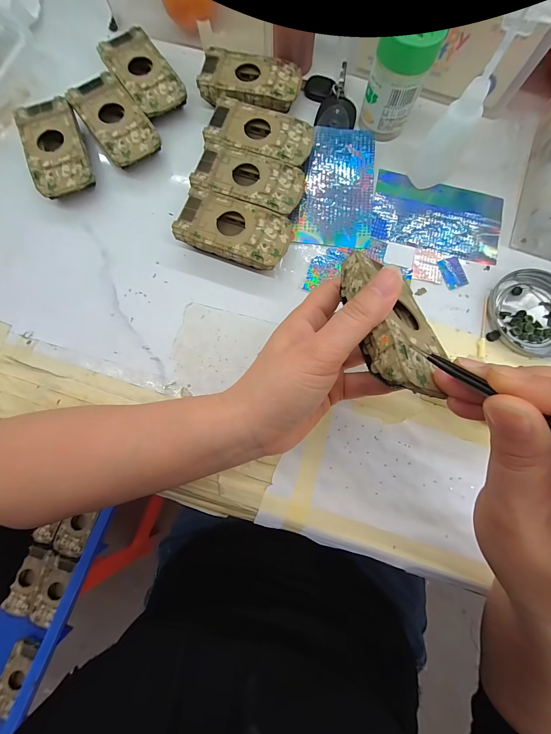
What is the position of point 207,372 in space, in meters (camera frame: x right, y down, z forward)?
(-0.058, 0.005, 0.256)

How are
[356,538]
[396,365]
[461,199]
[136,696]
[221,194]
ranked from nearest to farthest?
1. [396,365]
2. [136,696]
3. [356,538]
4. [221,194]
5. [461,199]

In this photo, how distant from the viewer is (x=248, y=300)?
0.888 ft

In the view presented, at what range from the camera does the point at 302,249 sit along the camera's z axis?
28.0 centimetres

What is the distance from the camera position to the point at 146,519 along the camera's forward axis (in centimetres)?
79.5

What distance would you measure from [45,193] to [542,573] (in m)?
0.419

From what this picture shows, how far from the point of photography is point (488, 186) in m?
0.297

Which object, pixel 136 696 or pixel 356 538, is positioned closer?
pixel 136 696

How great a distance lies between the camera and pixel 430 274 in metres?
0.276

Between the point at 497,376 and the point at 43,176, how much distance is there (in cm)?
37.3

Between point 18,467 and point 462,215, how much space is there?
1.347 feet

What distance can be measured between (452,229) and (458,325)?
96 millimetres

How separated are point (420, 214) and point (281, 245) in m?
0.143

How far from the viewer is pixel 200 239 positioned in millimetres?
256

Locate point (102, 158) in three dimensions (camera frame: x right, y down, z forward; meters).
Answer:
(-0.172, -0.207, 0.298)

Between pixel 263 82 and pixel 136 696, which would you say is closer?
pixel 136 696

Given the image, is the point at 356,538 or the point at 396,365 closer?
the point at 396,365

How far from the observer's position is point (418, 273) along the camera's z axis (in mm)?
275

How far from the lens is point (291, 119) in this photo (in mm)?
281

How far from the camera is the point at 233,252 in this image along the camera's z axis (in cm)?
25.4

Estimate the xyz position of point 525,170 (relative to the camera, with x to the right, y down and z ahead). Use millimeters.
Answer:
(249, -196, 299)

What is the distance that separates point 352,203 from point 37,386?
0.326 meters

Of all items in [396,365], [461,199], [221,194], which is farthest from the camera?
[461,199]
